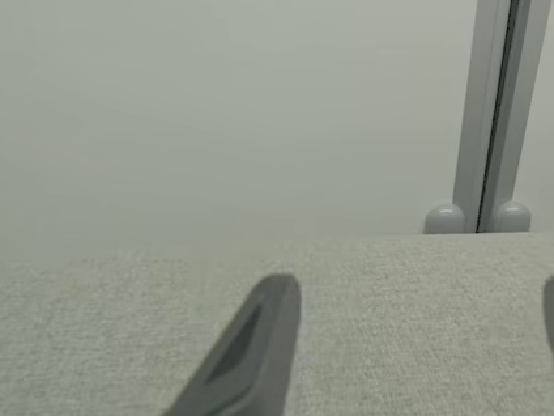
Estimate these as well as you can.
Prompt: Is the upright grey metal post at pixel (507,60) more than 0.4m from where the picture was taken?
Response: Yes.

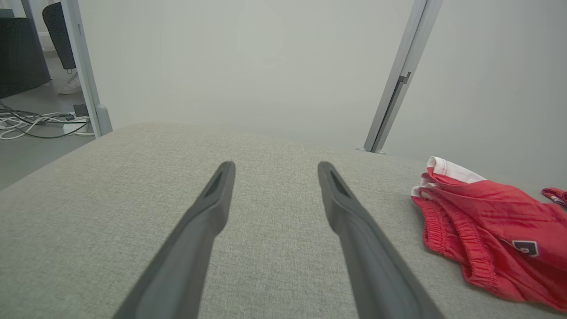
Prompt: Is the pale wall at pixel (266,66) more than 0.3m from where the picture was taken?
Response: Yes.

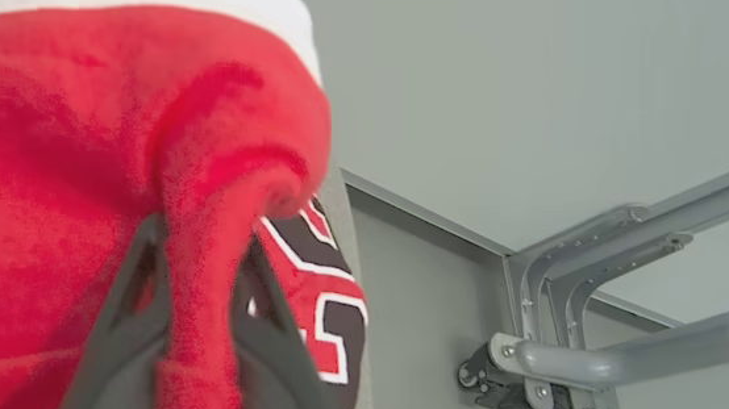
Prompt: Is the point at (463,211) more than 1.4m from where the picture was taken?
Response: No.

